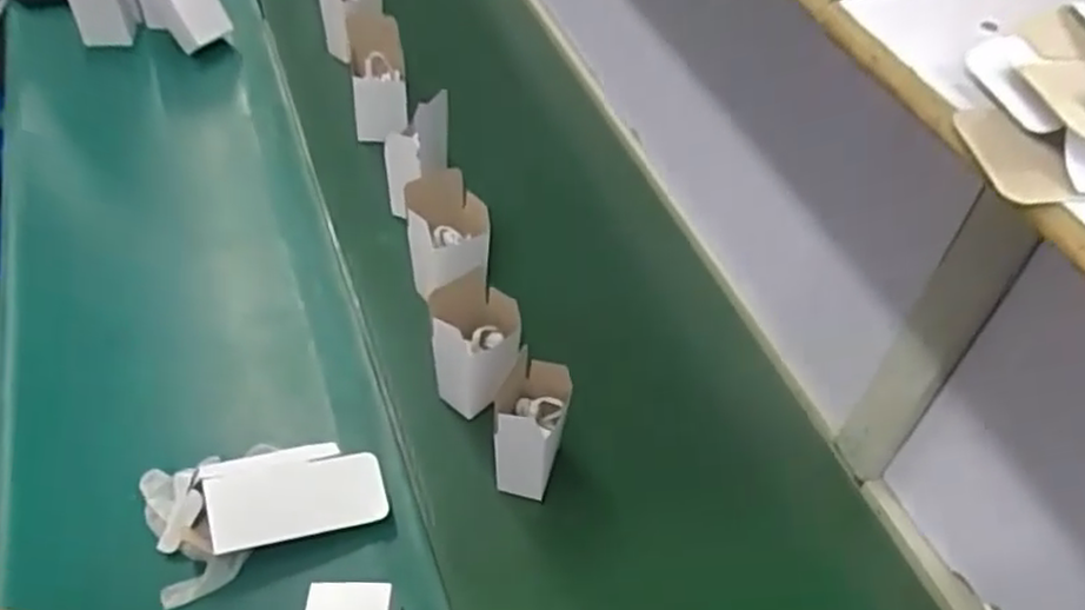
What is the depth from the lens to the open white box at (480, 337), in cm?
76.2
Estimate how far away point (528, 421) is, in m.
0.69
